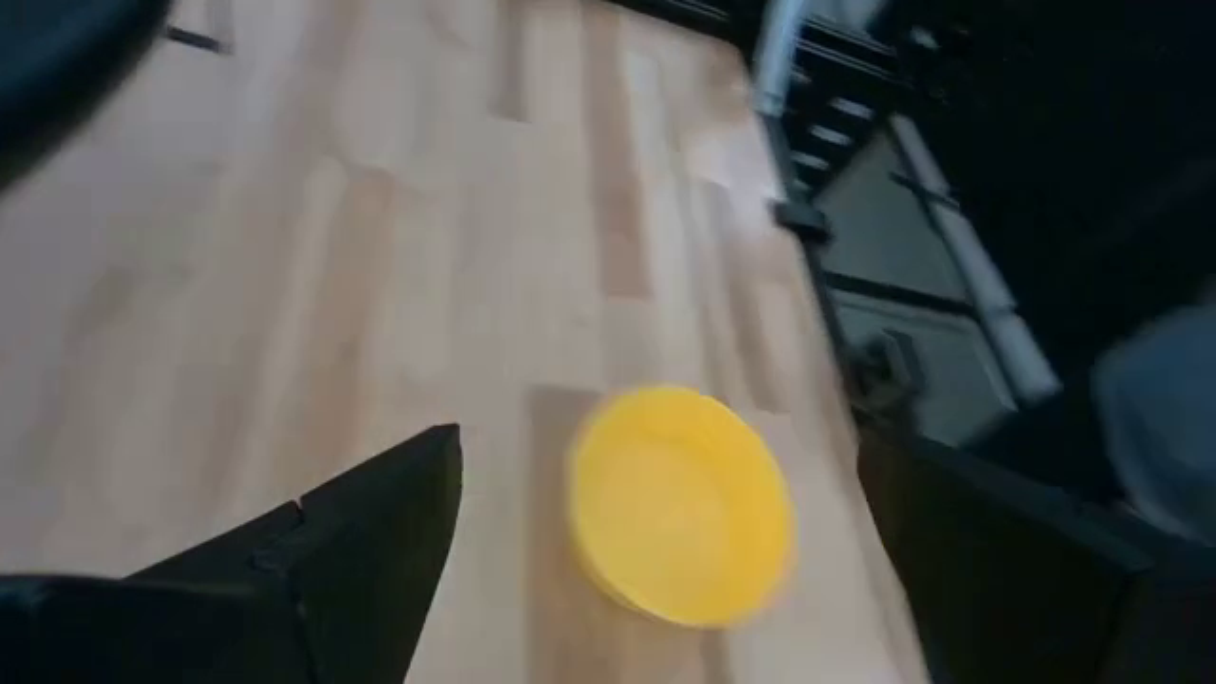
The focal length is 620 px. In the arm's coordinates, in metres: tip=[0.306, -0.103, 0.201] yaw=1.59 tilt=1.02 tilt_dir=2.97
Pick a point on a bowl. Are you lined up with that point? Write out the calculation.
Bowl: at (683, 502)
Spot straight below the gripper: (490, 666)
Error right in the image: about 0.095 m
Error up in the image: about 0.086 m
Image right, in the arm's axes = (cos(yaw), sin(yaw)) = (cos(1.59), sin(1.59)) = (-0.019, 1.000)
Image up, in the arm's axes = (-sin(yaw), cos(yaw)) = (-1.000, -0.019)
Move = error right * image right + error up * image up = 0.095 * (-0.019, 1.000) + 0.086 * (-1.000, -0.019) = (-0.088, 0.093) m
Goal = tip + move = (0.306, -0.103) + (-0.088, 0.093) = (0.218, -0.010) m
Distance to move = sqrt((-0.088)^2 + 0.093^2) = 0.128 m
Lined up (within 0.02 m)? 0.128 >= 0.02, so no
